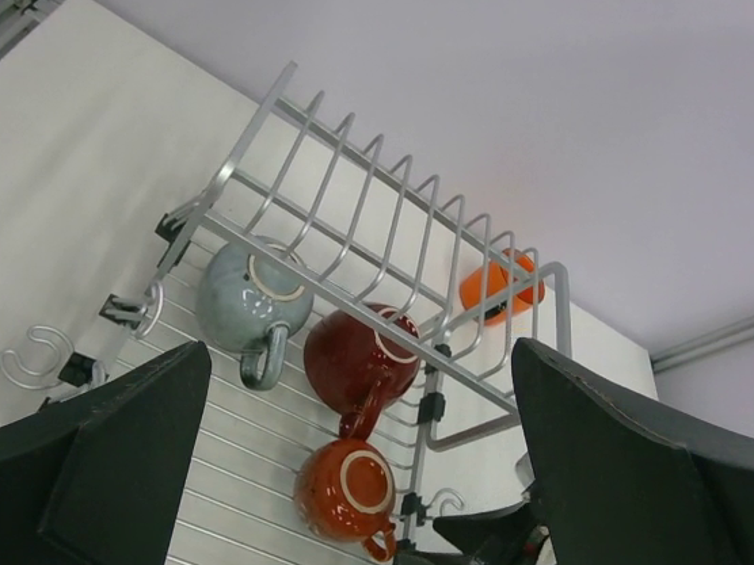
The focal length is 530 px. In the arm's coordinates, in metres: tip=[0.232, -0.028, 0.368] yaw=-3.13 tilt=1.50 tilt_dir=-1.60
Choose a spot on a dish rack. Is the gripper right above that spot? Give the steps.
Dish rack: pixel (259, 548)
Where the gripper would land: (100, 537)
Error right in the picture ≈ 0.130 m
Error up in the picture ≈ 0.005 m, ignoring height (the point only appears below the landing spot because of the viewpoint)
Picture right, in the arm's axes = (cos(yaw), sin(yaw)) = (cos(-3.13), sin(-3.13)) = (-1.000, -0.012)
Picture up, in the arm's axes = (-sin(yaw), cos(yaw)) = (0.012, -1.000)
Move = error right · picture right + error up · picture up = 0.130 · (-1.000, -0.012) + 0.005 · (0.012, -1.000) = (-0.130, -0.007) m
New position = tip + move = (0.232, -0.028) + (-0.130, -0.007) = (0.102, -0.035) m
Length of the move = √((-0.130)² + (-0.007)²) = 0.130 m
Lined up (within 0.02 m)? 0.130 ≥ 0.02, so no
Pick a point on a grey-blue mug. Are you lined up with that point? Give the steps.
Grey-blue mug: pixel (254, 304)
Where the gripper would land: (100, 537)
Error right in the picture ≈ 0.049 m
Error up in the picture ≈ 0.158 m
Picture right, in the arm's axes = (cos(yaw), sin(yaw)) = (cos(-3.13), sin(-3.13)) = (-1.000, -0.012)
Picture up, in the arm's axes = (-sin(yaw), cos(yaw)) = (0.012, -1.000)
Move = error right · picture right + error up · picture up = 0.049 · (-1.000, -0.012) + 0.158 · (0.012, -1.000) = (-0.047, -0.159) m
New position = tip + move = (0.232, -0.028) + (-0.047, -0.159) = (0.185, -0.187) m
Length of the move = √((-0.047)² + (-0.159)²) = 0.166 m
Lined up (within 0.02 m)? 0.166 ≥ 0.02, so no
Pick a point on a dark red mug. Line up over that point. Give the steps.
Dark red mug: pixel (358, 371)
Where the gripper would land: (100, 537)
Error right in the picture ≈ 0.164 m
Error up in the picture ≈ 0.140 m
Picture right, in the arm's axes = (cos(yaw), sin(yaw)) = (cos(-3.13), sin(-3.13)) = (-1.000, -0.012)
Picture up, in the arm's axes = (-sin(yaw), cos(yaw)) = (0.012, -1.000)
Move = error right · picture right + error up · picture up = 0.164 · (-1.000, -0.012) + 0.140 · (0.012, -1.000) = (-0.162, -0.142) m
New position = tip + move = (0.232, -0.028) + (-0.162, -0.142) = (0.070, -0.170) m
Length of the move = √((-0.162)² + (-0.142)²) = 0.215 m
Lined up to begin with (within 0.02 m)? 0.215 ≥ 0.02, so no
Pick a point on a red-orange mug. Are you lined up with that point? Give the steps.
Red-orange mug: pixel (343, 484)
Where the gripper would land: (100, 537)
Error right in the picture ≈ 0.150 m
Error up in the picture ≈ 0.040 m
Picture right, in the arm's axes = (cos(yaw), sin(yaw)) = (cos(-3.13), sin(-3.13)) = (-1.000, -0.012)
Picture up, in the arm's axes = (-sin(yaw), cos(yaw)) = (0.012, -1.000)
Move = error right · picture right + error up · picture up = 0.150 · (-1.000, -0.012) + 0.040 · (0.012, -1.000) = (-0.150, -0.042) m
New position = tip + move = (0.232, -0.028) + (-0.150, -0.042) = (0.082, -0.070) m
Length of the move = √((-0.150)² + (-0.042)²) = 0.156 m
Lined up (within 0.02 m)? 0.156 ≥ 0.02, so no
